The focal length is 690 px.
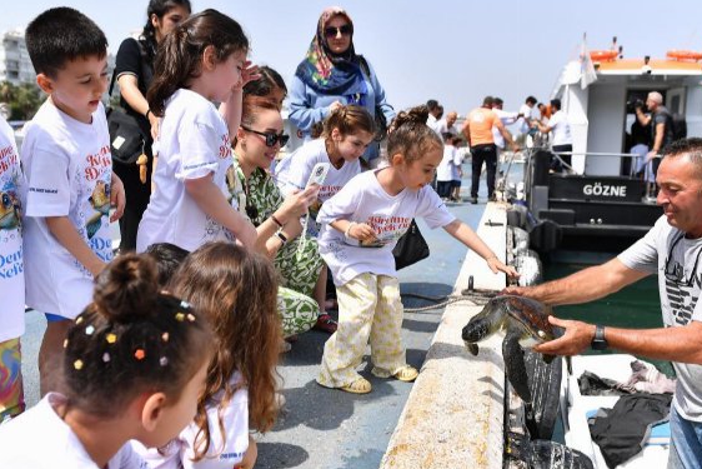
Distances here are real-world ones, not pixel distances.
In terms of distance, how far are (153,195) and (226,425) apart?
4.82 ft

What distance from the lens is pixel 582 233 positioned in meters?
10.2

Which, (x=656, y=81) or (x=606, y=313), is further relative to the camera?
(x=656, y=81)

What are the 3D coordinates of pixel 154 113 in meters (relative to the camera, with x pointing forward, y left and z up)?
(3.21, 0.91, 0.56)

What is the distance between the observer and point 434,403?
3124 millimetres

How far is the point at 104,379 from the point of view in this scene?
1447 millimetres

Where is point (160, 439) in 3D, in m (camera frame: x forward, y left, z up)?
(1.57, 0.44, -0.47)

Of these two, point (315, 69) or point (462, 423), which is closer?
point (462, 423)

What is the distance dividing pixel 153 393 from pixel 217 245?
0.87 metres

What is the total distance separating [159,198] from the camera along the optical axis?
315 centimetres

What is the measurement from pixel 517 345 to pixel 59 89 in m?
2.26

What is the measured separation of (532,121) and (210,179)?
1433 cm

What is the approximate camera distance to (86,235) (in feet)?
9.37

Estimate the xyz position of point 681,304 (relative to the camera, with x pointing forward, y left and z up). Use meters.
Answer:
(2.99, -1.42, -0.30)

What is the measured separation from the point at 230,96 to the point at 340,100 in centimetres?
164

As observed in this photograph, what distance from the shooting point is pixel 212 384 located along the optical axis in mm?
2129

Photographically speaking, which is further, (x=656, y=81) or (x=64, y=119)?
(x=656, y=81)

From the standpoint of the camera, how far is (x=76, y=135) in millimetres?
2768

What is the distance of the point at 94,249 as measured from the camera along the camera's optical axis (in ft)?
9.52

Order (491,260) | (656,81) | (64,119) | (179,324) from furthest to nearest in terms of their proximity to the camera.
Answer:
(656,81)
(491,260)
(64,119)
(179,324)

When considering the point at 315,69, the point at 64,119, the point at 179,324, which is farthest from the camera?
the point at 315,69

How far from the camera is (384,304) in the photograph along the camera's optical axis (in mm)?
3999

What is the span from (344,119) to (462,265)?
10.1 feet
